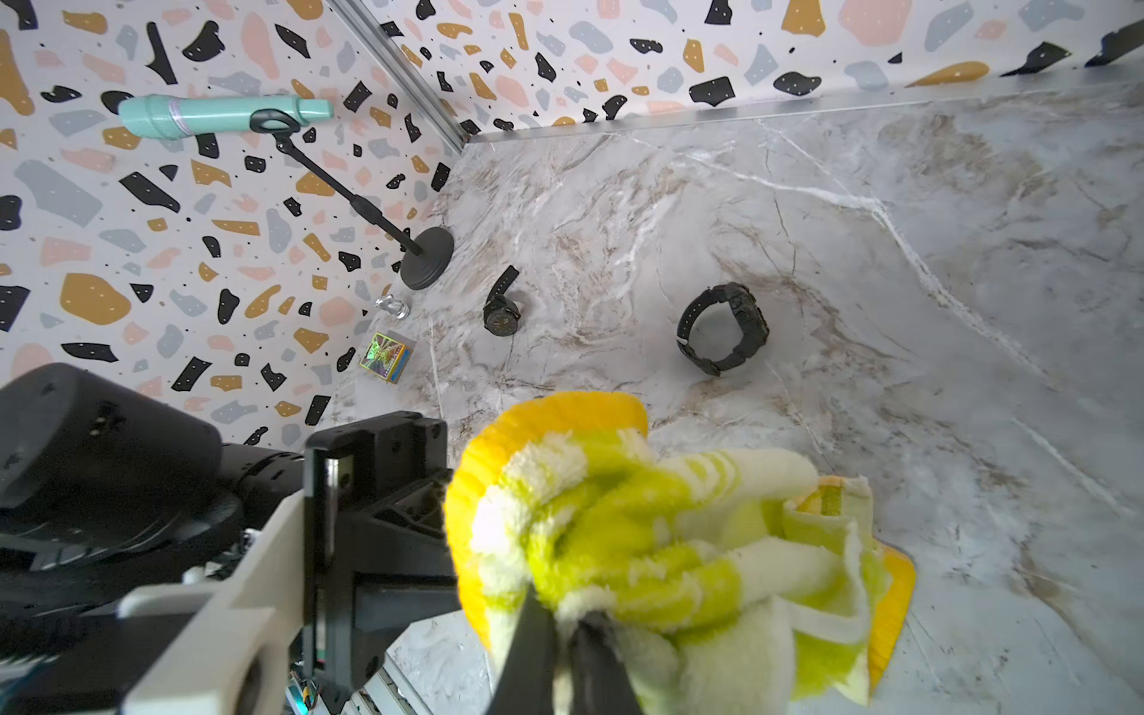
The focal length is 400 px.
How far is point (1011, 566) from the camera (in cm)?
25.3
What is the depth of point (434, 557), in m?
0.160
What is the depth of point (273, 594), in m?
0.142
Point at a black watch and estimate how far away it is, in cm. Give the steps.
Location: (733, 294)
Edge pixels: (696, 298), (746, 359)
Span in pixels = sqrt((746 - 696)**2 + (359 - 298)**2) = 79 px
Actual span ~ 7.7 cm
Distance = focal length * actual span / span in pixels = 400 * 7.7 / 79 = 39.0 cm
